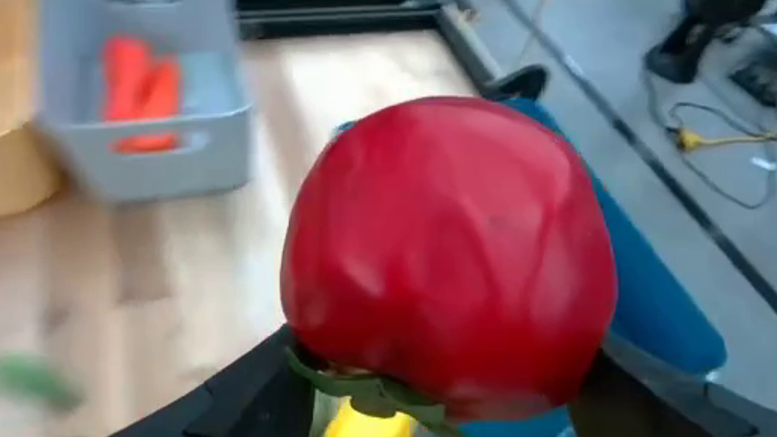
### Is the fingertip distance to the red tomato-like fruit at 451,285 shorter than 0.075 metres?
yes

